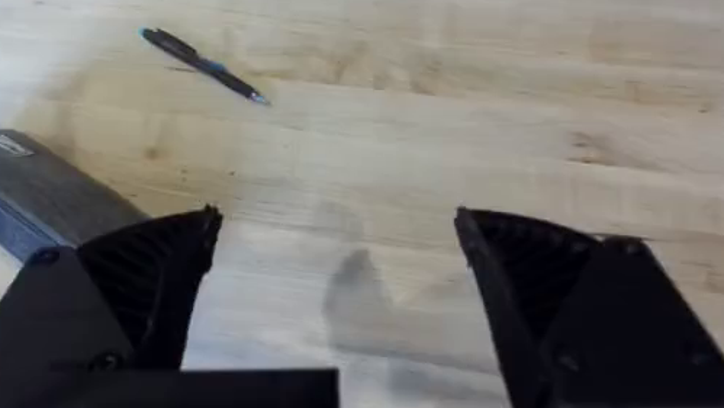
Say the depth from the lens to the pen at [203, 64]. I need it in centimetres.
It's about 48.8 cm away.

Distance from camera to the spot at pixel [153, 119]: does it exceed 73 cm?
no

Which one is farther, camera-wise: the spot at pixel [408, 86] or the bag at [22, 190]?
That's the spot at pixel [408, 86].

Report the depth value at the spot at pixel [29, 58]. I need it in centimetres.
I'd say 50.3 cm.

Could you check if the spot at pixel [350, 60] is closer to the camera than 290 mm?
no

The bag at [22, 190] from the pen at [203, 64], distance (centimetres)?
Approximately 19.1 cm.

